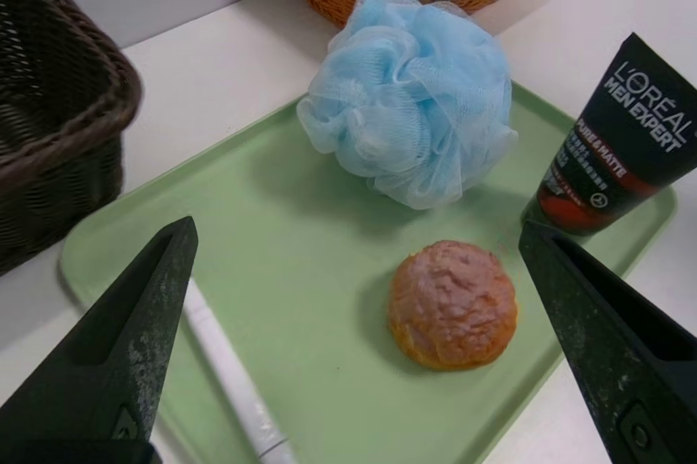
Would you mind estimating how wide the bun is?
3 in

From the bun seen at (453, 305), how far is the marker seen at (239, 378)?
5 in

